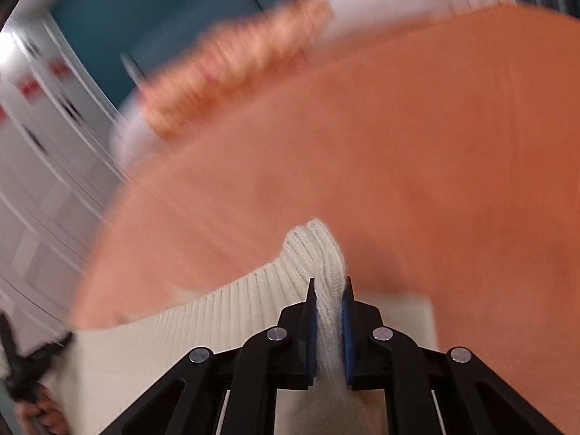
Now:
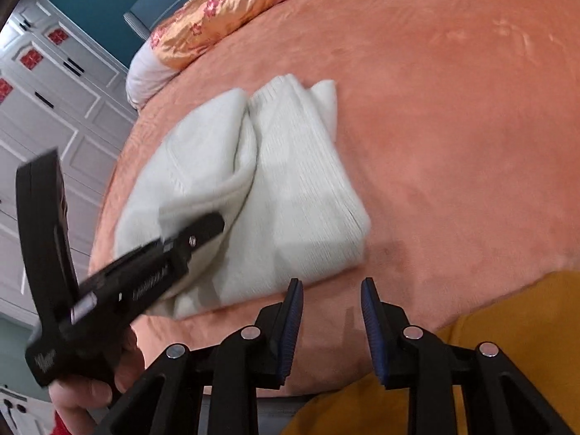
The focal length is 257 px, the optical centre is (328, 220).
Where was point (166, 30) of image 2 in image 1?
[161, 92]
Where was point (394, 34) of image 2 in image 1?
[508, 181]
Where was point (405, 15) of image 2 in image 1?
[505, 129]
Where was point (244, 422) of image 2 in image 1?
on the gripper
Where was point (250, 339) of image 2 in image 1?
on the gripper
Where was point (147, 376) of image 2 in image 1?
on the gripper
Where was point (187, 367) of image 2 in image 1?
on the gripper
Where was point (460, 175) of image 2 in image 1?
out of view
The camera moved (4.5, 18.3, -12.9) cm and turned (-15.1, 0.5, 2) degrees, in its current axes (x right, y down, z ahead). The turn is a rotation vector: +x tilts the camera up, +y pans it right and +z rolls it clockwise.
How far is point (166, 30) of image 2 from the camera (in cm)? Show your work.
Same point in image 1: (161, 92)
Lens distortion: too large to triangulate
Estimated depth ≈ 68.1 cm
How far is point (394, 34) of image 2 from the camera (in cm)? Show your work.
Same point in image 1: (508, 181)
Lens distortion: too large to triangulate
Estimated depth ≈ 27.9 cm
